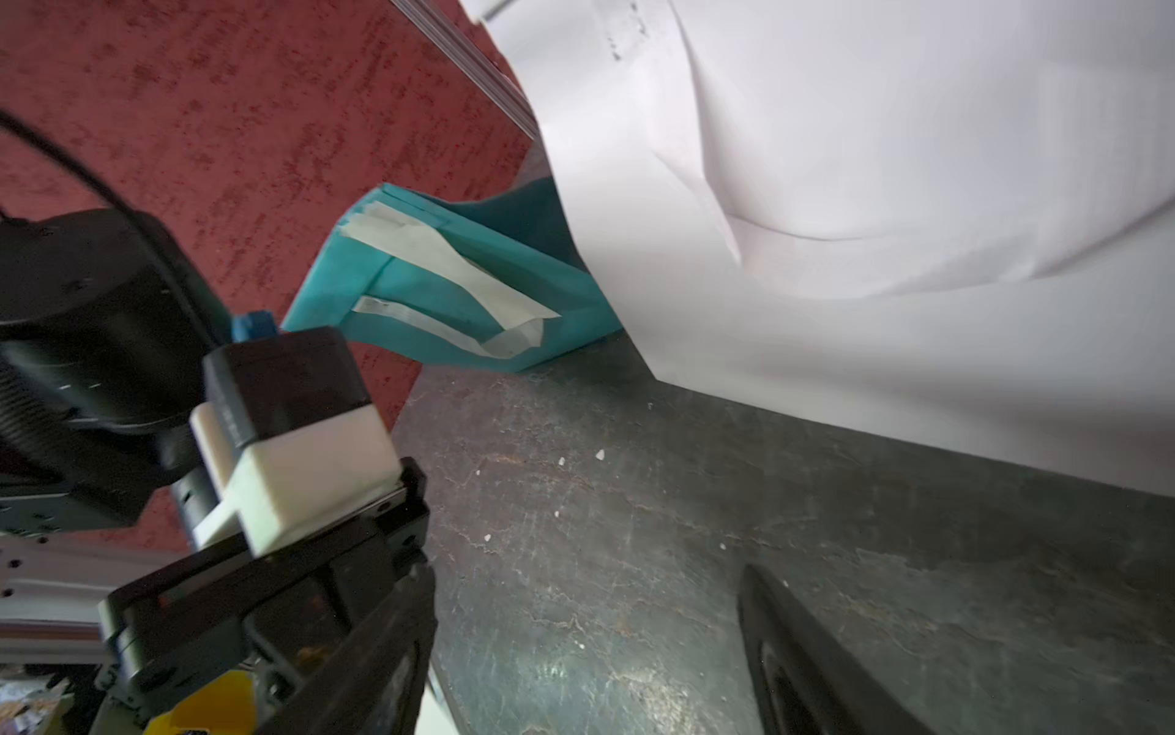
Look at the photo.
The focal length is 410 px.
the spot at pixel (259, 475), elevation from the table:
9.3 inches
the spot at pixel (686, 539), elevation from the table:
0.0 inches
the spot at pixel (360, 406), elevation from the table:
8.7 inches
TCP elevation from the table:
6.9 inches
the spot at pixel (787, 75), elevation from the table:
6.4 inches
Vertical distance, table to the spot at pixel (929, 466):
0.0 inches
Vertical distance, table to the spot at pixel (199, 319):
10.4 inches
